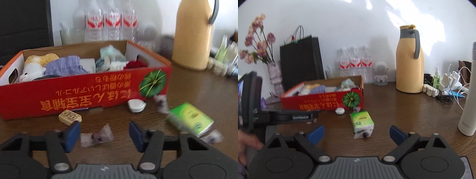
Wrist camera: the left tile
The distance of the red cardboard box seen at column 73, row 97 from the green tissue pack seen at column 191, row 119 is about 0.188 m.
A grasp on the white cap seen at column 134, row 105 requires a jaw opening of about 0.031 m.
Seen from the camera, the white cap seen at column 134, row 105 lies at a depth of 0.246 m.
